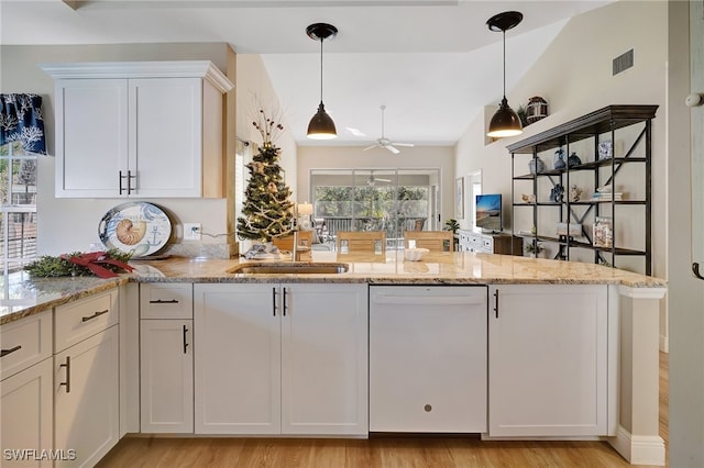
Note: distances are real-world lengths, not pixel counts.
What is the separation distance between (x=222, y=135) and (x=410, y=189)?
691 centimetres

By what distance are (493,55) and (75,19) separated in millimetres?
4690

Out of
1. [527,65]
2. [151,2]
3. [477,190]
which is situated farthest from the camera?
[477,190]

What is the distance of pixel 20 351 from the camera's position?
134cm

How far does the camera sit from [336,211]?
9.32 meters

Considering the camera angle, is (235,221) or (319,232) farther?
(319,232)

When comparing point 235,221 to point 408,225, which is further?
point 408,225

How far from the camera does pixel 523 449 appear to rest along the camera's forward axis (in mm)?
2010

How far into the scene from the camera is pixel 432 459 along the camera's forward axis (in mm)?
1932

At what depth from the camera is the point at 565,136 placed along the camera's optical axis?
420 centimetres

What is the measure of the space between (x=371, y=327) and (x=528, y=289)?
0.85 metres

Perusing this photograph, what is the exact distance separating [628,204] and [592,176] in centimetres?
68

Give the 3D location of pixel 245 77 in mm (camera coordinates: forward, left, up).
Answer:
(4078, 1157, 1708)

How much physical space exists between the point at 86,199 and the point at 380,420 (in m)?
2.56

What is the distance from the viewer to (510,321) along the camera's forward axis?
1974 millimetres

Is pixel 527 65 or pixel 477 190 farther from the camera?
pixel 477 190

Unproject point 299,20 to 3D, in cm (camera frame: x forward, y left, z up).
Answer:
(248, 35, 142)

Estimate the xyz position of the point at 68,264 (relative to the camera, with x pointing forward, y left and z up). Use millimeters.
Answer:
(1972, 1492, -159)

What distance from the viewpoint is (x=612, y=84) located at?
12.5ft

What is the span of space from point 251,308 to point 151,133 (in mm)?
1400

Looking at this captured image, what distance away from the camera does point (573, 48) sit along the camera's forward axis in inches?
178

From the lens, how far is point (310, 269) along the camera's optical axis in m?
2.63

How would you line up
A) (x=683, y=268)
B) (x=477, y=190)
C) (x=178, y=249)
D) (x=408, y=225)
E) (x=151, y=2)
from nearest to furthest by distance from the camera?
(x=683, y=268) → (x=151, y=2) → (x=178, y=249) → (x=477, y=190) → (x=408, y=225)
